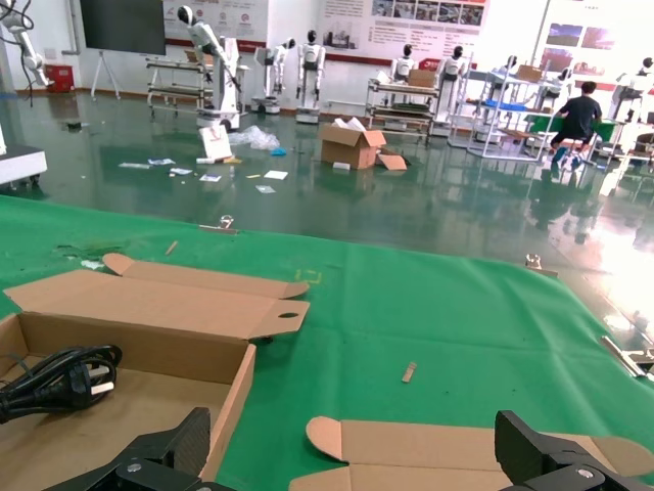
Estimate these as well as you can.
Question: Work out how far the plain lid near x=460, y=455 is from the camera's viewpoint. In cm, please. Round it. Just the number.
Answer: 35

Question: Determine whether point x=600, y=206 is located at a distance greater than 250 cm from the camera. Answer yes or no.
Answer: yes

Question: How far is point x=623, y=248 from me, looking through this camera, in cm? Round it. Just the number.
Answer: 294

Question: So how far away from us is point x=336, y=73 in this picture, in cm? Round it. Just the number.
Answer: 572

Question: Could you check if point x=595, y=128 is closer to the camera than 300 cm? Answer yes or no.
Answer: no

